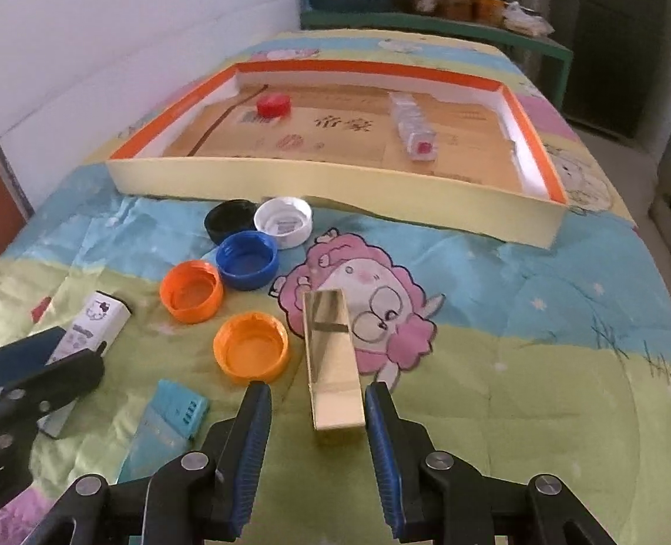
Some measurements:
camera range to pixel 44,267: 0.188 m
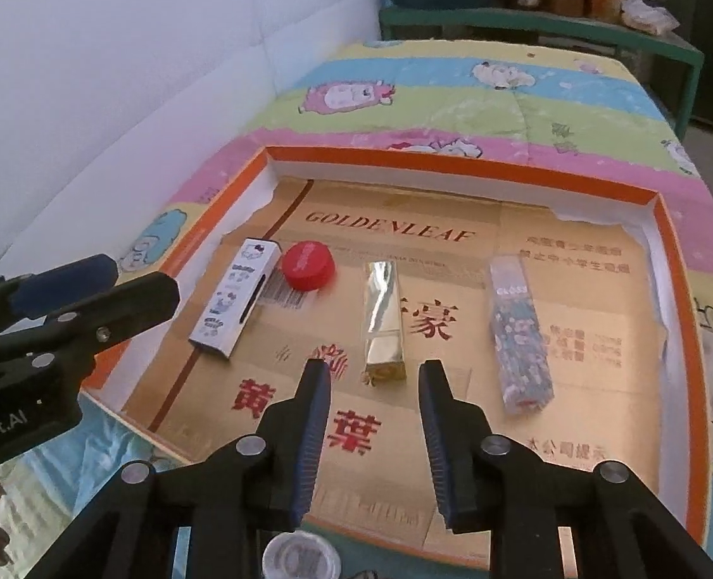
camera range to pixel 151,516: 0.059 m
